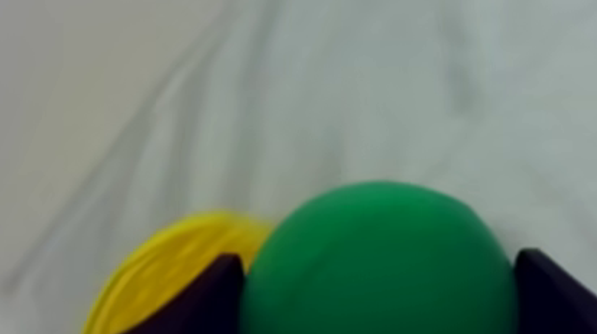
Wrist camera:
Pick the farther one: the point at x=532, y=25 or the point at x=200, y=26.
The point at x=200, y=26.

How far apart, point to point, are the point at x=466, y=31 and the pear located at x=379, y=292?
0.297 m.

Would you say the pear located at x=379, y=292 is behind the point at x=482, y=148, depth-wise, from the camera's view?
No.

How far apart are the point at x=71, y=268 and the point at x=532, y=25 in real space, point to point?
0.470 m.

